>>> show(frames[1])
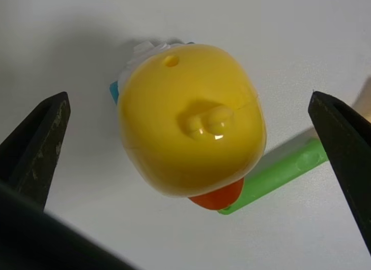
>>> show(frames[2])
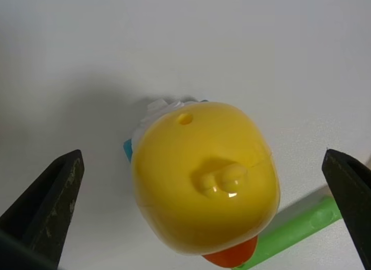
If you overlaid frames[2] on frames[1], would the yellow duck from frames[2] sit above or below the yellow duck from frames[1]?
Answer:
Below
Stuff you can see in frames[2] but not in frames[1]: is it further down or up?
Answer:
Up
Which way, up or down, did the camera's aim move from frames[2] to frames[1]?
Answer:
Down
